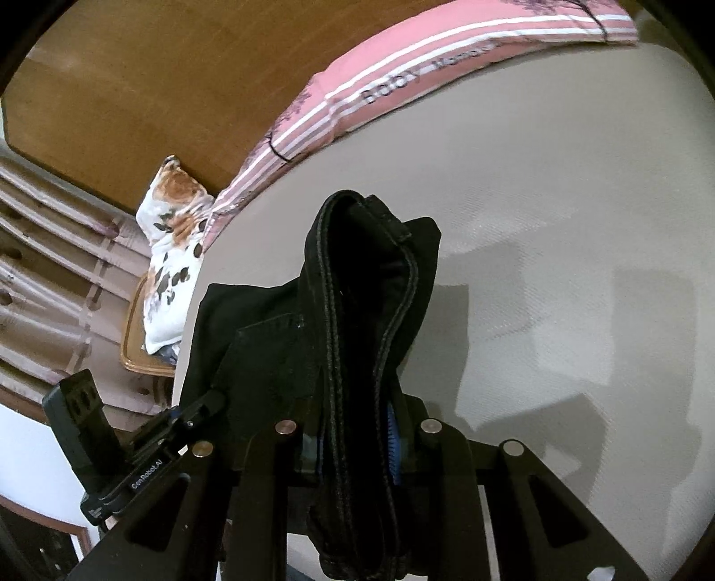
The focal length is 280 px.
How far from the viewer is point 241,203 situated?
55.0 cm

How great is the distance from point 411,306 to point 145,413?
1.168 meters

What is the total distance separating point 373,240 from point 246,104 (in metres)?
0.629

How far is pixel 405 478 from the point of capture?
63 mm

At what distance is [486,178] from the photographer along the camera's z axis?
8.02 inches

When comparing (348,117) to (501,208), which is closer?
(501,208)

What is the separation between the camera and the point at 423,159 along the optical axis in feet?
0.850

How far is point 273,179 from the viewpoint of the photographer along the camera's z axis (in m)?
0.487

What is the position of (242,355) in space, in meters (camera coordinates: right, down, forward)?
(-0.085, 0.040, 0.194)

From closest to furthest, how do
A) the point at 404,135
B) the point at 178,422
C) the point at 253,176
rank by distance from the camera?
the point at 178,422 < the point at 404,135 < the point at 253,176

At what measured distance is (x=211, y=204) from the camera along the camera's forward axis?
748 millimetres

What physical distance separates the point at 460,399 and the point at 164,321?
2.759 ft

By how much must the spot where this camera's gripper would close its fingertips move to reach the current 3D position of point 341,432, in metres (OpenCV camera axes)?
(-0.006, 0.005, -0.047)

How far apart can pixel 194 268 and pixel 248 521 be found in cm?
78.5

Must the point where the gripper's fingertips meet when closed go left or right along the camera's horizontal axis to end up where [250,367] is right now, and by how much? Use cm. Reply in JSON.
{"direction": "left", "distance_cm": 7.6}

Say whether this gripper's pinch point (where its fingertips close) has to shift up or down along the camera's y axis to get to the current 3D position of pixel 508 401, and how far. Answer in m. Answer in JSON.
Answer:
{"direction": "down", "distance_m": 0.025}

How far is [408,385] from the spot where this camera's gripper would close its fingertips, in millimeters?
79

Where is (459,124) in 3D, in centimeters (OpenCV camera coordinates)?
(11.5, -19.8, 24.2)

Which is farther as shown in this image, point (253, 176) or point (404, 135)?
point (253, 176)

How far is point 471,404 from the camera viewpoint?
0.528 ft

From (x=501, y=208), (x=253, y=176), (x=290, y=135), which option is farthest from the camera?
(x=253, y=176)

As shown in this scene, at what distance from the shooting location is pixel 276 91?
45.8 cm

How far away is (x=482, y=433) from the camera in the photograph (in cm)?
14.9

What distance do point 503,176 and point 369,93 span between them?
0.239m

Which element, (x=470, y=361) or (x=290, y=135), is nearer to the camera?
(x=470, y=361)

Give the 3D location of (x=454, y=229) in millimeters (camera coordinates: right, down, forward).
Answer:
(82, -61, 211)

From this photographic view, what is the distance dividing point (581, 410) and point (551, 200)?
0.150 meters
